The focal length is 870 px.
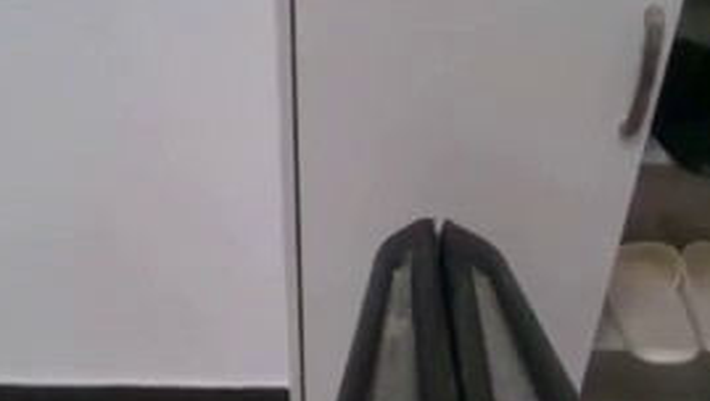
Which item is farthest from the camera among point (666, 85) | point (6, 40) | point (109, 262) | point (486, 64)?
point (109, 262)

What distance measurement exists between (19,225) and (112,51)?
233 millimetres

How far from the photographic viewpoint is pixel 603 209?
0.596 meters

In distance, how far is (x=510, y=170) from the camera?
57.6cm

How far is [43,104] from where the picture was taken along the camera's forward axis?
0.843 m

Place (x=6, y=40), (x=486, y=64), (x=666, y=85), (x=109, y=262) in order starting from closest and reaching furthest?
(x=486, y=64)
(x=666, y=85)
(x=6, y=40)
(x=109, y=262)

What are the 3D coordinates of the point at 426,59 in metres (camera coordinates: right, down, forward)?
(0.042, -0.083, 0.529)

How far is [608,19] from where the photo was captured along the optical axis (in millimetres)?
519

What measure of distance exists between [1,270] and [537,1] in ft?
2.258

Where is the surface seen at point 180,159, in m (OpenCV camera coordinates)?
(-0.173, -0.039, 0.876)

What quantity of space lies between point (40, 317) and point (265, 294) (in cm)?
26.2

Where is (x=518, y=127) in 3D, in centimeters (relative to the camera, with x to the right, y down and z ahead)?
(10.4, -4.5, 55.8)

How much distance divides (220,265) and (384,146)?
1.431ft

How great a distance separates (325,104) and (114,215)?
445 millimetres

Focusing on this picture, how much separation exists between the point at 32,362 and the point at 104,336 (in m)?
0.101

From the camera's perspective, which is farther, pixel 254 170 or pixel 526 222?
pixel 254 170

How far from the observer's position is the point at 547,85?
21.34 inches

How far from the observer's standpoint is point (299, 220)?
0.577 meters

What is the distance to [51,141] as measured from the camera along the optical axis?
86.5cm

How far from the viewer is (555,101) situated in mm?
548

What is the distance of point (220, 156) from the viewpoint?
0.874m

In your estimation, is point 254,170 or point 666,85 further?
point 254,170

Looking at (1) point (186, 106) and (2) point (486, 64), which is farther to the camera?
(1) point (186, 106)
